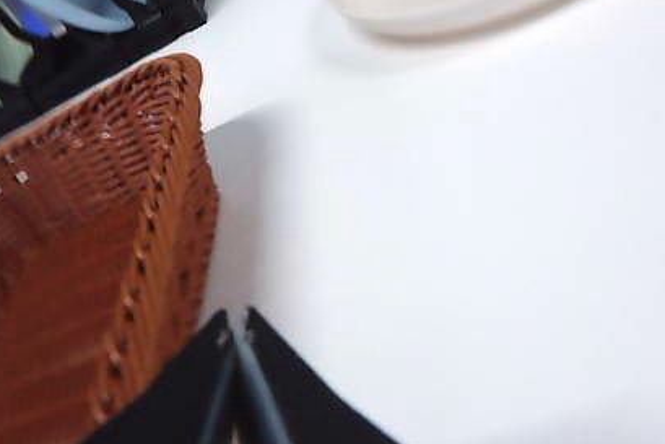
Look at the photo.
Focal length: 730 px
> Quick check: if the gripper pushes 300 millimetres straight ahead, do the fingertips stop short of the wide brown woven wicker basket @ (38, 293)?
no
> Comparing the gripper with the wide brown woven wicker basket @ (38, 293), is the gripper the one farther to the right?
yes
